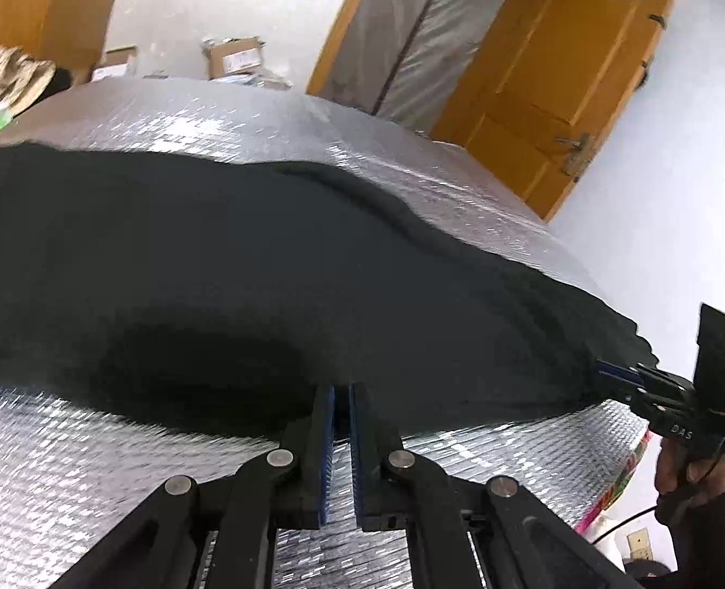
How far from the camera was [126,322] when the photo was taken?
112 mm

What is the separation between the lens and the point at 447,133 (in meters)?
1.656

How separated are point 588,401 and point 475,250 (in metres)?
0.179

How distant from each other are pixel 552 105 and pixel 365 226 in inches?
49.94

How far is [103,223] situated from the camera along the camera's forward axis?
136mm

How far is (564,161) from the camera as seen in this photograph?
3.118ft

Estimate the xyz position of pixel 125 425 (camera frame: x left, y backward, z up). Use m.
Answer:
(0.091, -0.096, -0.050)

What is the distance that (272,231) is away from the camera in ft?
0.625

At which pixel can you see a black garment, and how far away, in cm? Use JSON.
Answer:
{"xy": [187, 252], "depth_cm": 15.2}

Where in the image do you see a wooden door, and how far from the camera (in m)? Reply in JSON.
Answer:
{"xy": [564, 90], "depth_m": 0.919}

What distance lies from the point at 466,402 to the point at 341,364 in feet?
0.257

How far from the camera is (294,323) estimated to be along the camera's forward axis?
0.503ft

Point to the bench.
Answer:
(26,467)

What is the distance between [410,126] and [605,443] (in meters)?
1.905

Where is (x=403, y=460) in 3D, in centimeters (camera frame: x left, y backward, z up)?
(-1.1, -7.5, -4.1)

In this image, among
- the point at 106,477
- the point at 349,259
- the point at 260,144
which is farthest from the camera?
the point at 260,144

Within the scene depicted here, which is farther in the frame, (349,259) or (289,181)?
(289,181)

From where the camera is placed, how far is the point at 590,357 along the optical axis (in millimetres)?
256

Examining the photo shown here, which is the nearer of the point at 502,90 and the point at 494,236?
the point at 494,236

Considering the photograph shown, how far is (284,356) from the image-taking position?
0.138m
